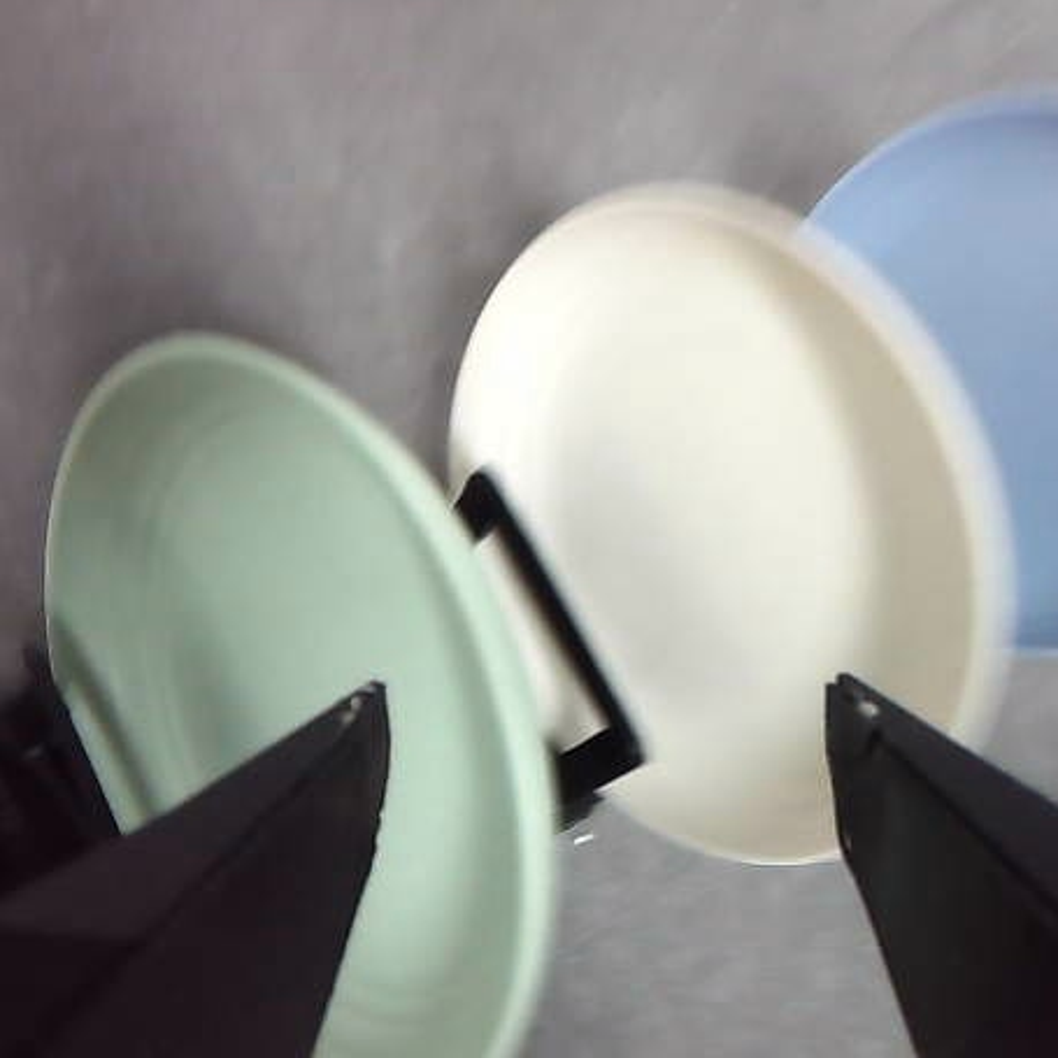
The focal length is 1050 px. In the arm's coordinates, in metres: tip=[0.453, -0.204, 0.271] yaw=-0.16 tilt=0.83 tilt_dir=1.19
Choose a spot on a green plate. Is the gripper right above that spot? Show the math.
Green plate: at (254, 556)
Going straight down, the gripper lands at: (500, 832)
Offset right in the picture ≈ -0.063 m
Offset up in the picture ≈ 0.076 m
Picture right, in the arm's axes = (cos(yaw), sin(yaw)) = (cos(-0.16), sin(-0.16)) = (0.987, -0.159)
Picture up, in the arm's axes = (-sin(yaw), cos(yaw)) = (0.159, 0.987)
Move = offset right · picture right + offset up · picture up = -0.063 · (0.987, -0.159) + 0.076 · (0.159, 0.987) = (-0.050, 0.085) m
Target = tip + move = (0.453, -0.204) + (-0.050, 0.085) = (0.403, -0.119) m
Length of the move = √((-0.050)² + 0.085²) = 0.099 m
Lined up (within 0.02 m)? 0.099 ≥ 0.02, so no
